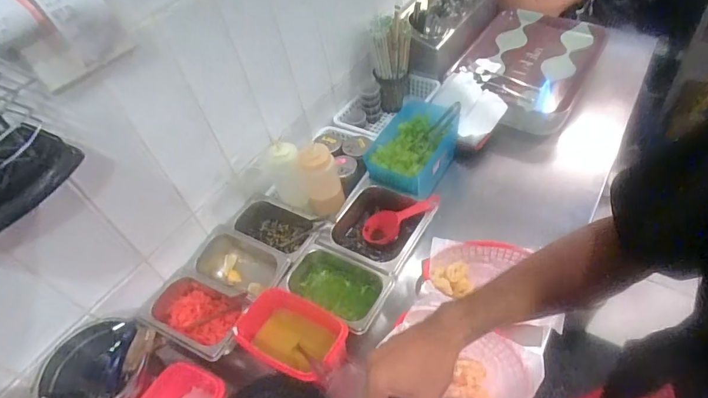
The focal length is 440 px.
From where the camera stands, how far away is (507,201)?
945mm

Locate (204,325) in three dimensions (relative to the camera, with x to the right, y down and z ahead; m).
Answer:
(-0.237, 0.208, 0.763)

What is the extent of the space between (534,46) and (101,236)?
108.5 cm

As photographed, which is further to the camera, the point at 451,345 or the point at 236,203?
the point at 236,203

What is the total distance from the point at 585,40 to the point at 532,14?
209mm

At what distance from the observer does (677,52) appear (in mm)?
1658

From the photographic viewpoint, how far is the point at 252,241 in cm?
81.0

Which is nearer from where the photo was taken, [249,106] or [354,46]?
[249,106]

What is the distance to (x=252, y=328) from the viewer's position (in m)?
0.72

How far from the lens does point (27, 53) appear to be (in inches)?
20.72

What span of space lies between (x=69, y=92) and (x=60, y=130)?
0.05 meters

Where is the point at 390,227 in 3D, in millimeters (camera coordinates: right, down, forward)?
(72, 54, 820)

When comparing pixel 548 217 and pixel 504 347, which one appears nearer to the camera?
pixel 504 347

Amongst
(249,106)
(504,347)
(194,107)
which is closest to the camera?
(504,347)

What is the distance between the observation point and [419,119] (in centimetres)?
97.6

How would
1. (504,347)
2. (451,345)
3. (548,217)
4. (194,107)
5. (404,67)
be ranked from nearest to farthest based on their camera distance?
(451,345)
(504,347)
(194,107)
(548,217)
(404,67)

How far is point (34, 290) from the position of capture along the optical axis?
0.64m

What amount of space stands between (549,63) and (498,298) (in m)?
0.87

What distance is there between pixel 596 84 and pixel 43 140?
1181mm

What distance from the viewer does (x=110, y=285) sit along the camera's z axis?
0.73 meters

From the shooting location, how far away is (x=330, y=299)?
0.77 meters

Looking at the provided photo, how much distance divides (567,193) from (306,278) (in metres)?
0.62

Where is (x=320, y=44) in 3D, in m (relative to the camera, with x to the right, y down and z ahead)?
(-0.064, -0.320, 0.930)
